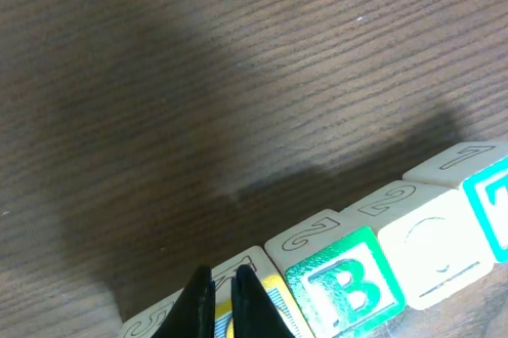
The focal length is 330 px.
width of the green block (cm): 3.0
